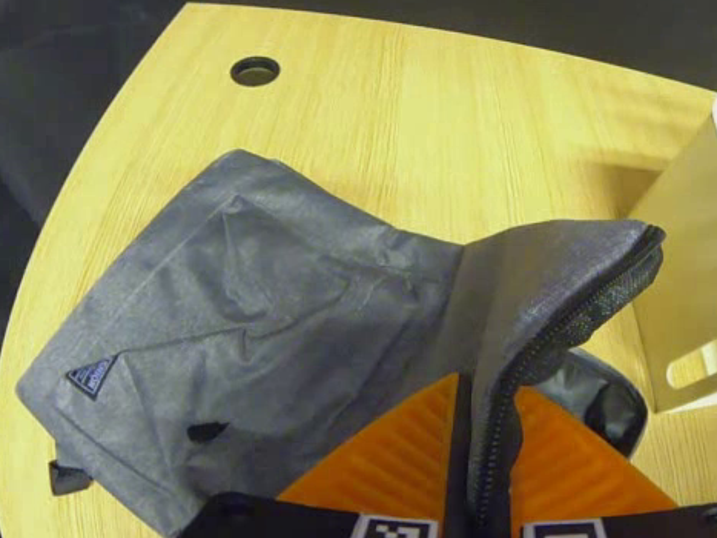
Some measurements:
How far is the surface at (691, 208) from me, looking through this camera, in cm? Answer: Estimated at 32.1 cm.
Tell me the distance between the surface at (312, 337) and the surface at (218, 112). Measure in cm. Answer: Just about 30.7 cm.
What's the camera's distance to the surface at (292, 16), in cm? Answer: Depth: 58.8 cm.
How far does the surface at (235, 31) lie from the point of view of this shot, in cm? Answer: 56.7 cm or so.
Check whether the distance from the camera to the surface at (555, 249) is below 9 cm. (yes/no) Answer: no
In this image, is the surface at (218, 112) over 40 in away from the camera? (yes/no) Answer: no
